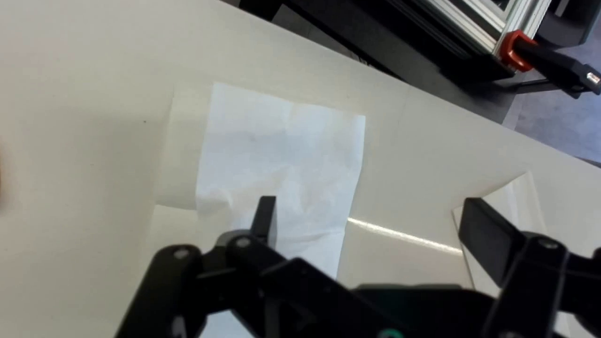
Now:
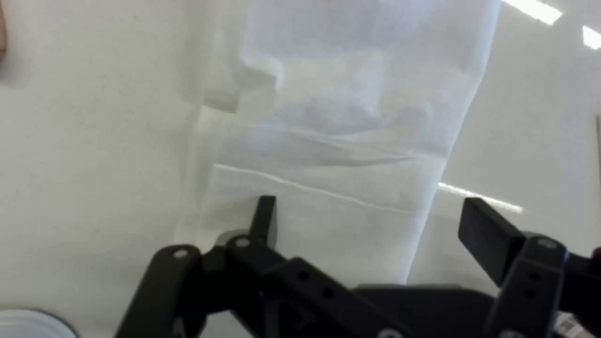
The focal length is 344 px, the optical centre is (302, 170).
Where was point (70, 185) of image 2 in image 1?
[34, 284]
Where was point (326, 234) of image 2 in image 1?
hidden
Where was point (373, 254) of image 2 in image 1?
hidden
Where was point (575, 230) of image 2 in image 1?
hidden
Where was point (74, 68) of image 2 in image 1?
[45, 201]
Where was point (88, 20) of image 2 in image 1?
[58, 169]
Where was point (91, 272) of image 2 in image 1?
out of view
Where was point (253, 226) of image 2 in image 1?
on the gripper
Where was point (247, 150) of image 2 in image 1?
hidden
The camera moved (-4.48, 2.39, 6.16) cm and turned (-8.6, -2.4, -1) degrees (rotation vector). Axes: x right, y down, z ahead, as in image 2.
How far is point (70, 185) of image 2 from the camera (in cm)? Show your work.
Same point in image 1: (34, 284)
Lens distortion: small
Without the rotation = (34, 284) rotated by (8.6, 2.4, 1) degrees = (64, 222)
Disparity in y = 222 - 185 = 37 px
Pixels from centre = 222 - 170 = 52 px
Depth = (focal length * move down - pixels from centre * move ahead) / disparity = (344 * 2.39 - 52 * 6.16) / 37 = (822.16 - 320.32) / 37 = 501.84 / 37 = 13.6 cm
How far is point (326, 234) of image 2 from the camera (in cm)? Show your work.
Same point in image 1: hidden, so can't triangulate
Depth: about 17.3 cm
